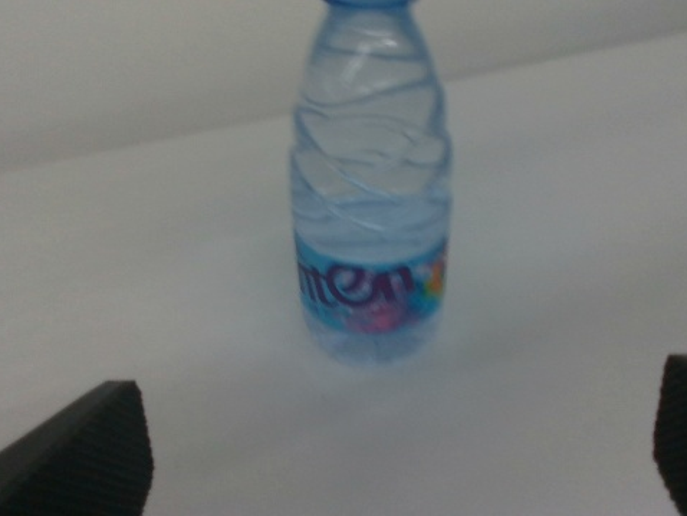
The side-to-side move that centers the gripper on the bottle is 0.3 in to the left.
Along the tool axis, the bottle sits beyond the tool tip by 5.0 in.
